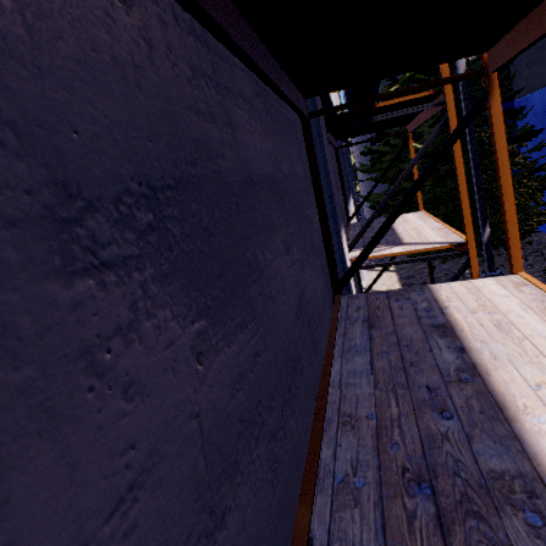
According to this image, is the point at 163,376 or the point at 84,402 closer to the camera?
the point at 84,402

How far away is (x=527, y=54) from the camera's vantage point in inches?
544

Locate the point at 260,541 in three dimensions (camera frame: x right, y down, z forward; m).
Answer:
(-0.05, 0.93, 1.49)

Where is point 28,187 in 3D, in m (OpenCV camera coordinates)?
(-0.42, -0.15, 0.64)

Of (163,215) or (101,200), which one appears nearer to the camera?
(101,200)

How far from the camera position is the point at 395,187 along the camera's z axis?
18.7 feet

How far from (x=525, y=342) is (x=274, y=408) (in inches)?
73.3

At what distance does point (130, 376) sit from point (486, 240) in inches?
464

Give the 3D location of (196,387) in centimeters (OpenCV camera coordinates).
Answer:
(-22, 32, 115)

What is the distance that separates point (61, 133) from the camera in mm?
725

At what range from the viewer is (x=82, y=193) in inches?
30.2

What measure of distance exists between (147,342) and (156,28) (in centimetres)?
98

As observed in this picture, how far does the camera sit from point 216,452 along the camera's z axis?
123 centimetres

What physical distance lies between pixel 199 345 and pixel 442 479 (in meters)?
1.25

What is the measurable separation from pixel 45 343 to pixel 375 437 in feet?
5.96

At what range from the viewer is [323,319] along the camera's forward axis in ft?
12.3

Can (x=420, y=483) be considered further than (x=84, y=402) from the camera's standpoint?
Yes

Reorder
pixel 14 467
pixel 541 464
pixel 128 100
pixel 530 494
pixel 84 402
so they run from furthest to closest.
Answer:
pixel 541 464 > pixel 530 494 > pixel 128 100 > pixel 84 402 > pixel 14 467

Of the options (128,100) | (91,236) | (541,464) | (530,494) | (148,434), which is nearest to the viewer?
(91,236)

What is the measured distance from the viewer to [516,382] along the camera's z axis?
2.30 m

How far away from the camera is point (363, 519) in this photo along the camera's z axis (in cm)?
164

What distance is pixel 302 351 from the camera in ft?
8.64

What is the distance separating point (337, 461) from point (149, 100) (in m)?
1.77
